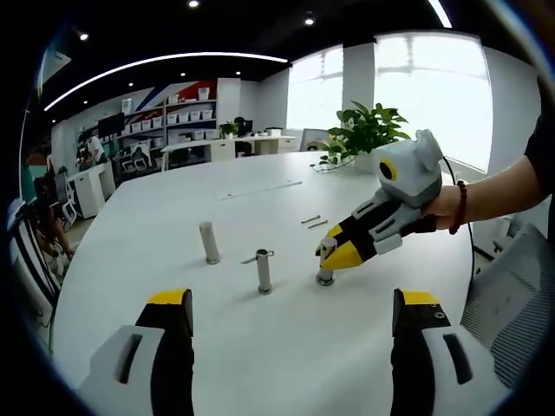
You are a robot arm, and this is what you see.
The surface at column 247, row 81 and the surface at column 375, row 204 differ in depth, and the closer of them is the surface at column 375, row 204.
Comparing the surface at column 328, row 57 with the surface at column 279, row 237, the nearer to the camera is the surface at column 279, row 237.
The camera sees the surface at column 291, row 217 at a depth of 41cm.
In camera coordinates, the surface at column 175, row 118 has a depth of 386cm.
